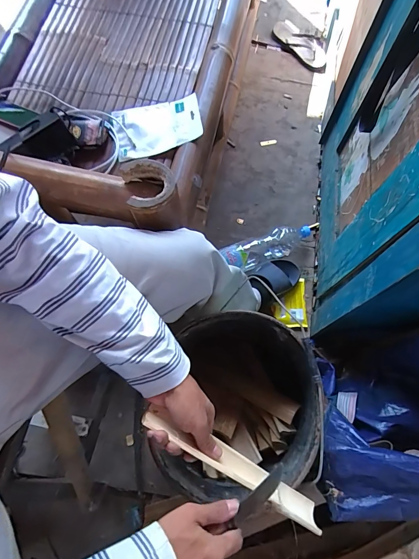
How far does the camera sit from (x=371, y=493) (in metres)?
0.47

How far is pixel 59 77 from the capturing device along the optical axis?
80.6 cm

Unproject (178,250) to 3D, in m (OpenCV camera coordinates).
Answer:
(-0.038, -0.038, 0.448)

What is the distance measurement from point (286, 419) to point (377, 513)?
0.20 metres

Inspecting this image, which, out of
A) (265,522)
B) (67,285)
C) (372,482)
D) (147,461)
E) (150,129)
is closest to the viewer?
(67,285)

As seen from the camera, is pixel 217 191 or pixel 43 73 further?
pixel 217 191

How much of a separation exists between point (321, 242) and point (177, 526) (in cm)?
79.4

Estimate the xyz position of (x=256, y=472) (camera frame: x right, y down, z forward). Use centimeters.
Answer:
(6.7, 26.5, 42.1)

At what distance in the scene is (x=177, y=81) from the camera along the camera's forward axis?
0.79 metres

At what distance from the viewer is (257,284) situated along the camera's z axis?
85.7cm

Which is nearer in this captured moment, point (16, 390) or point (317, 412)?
point (16, 390)

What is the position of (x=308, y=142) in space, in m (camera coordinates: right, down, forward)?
(0.351, -0.471, 1.090)

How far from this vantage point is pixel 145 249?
1.439ft

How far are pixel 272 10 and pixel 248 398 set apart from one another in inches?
65.76

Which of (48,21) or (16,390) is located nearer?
(16,390)

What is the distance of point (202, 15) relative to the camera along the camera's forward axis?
84.6 centimetres

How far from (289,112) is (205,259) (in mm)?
962

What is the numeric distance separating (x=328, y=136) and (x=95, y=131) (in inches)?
26.78

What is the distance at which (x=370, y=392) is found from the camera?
26.02 inches

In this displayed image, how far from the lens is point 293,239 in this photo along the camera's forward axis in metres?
0.94

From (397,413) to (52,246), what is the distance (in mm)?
654

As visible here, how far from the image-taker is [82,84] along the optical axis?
796 mm

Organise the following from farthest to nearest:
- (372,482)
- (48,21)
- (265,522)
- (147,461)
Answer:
(48,21) → (147,461) → (265,522) → (372,482)
